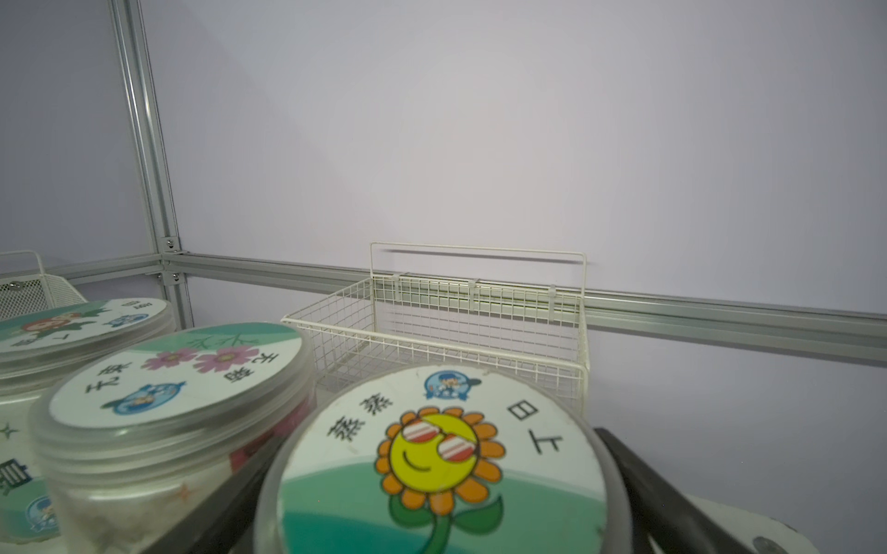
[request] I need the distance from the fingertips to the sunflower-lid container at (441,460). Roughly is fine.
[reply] ~29 millimeters
